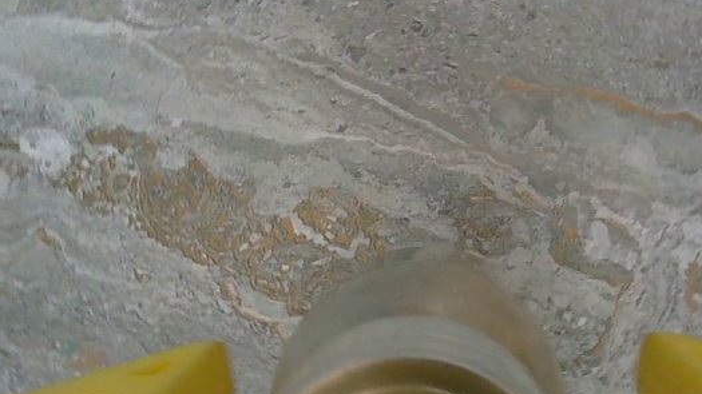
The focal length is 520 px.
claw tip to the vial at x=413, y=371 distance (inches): 1.5
